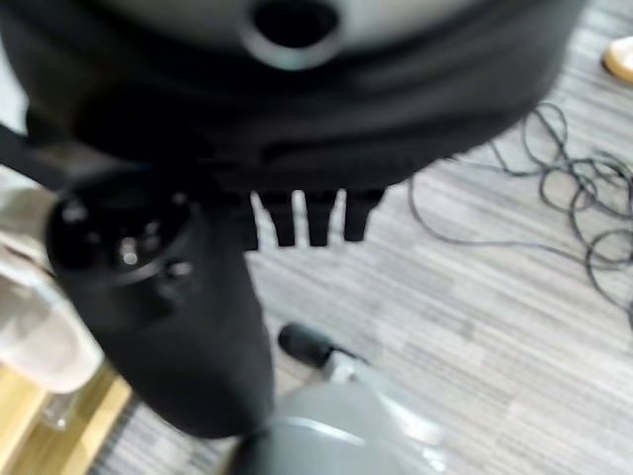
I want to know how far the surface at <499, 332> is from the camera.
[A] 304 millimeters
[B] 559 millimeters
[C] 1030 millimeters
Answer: B
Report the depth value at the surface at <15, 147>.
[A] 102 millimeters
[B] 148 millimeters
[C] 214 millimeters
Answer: C
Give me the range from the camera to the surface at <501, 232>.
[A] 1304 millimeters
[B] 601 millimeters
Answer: B
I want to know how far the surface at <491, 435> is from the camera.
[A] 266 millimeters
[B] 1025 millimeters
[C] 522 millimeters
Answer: C
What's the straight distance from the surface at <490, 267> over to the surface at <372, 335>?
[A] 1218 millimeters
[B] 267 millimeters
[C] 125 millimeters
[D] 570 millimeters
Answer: B
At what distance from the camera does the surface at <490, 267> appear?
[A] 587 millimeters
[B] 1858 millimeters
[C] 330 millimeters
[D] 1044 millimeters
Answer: A
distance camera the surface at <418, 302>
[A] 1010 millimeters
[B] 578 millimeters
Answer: B
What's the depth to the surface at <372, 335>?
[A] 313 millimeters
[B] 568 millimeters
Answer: B
